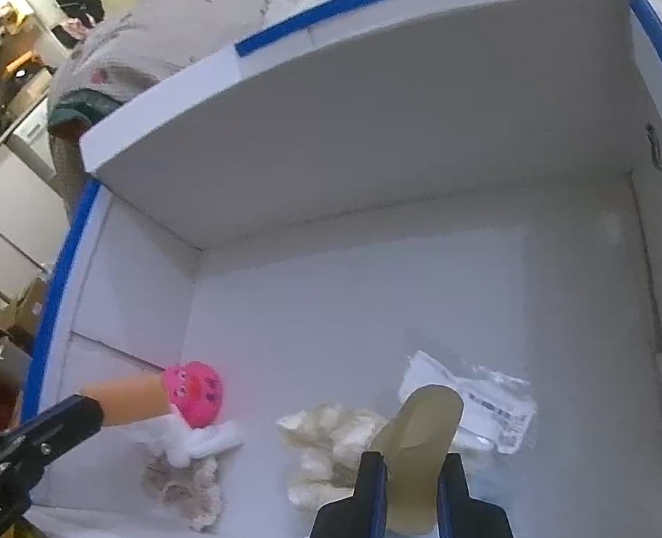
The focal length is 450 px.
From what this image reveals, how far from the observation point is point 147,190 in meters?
0.299

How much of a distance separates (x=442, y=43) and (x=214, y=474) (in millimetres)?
265

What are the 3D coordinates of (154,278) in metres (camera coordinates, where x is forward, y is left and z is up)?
(0.325, 0.136, -0.003)

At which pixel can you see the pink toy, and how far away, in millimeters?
(195, 389), 267 millimeters

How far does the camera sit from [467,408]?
0.163 m

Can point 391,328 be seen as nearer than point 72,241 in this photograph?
Yes

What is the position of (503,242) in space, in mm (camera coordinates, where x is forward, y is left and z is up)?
(231, -93, 17)

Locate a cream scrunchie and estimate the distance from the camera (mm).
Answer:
(330, 440), 161 mm

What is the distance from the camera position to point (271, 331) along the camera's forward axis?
0.289 meters

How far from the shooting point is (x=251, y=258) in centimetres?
33.3

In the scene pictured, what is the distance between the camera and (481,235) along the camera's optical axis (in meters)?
0.240

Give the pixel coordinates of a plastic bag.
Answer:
[475, 403]

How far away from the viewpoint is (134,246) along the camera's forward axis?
0.313 meters

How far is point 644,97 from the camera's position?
14.9 centimetres

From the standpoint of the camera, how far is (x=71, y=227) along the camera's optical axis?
0.886 feet

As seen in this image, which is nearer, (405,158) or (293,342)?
(405,158)

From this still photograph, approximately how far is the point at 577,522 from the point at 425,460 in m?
0.099

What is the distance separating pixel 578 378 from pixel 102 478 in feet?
0.963

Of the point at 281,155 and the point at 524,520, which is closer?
the point at 524,520

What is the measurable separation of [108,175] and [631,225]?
12.89 inches
